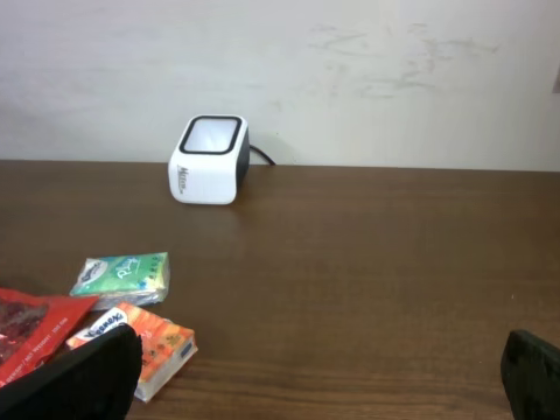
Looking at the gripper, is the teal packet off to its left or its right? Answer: left
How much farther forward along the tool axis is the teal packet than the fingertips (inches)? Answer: roughly 8.0 inches
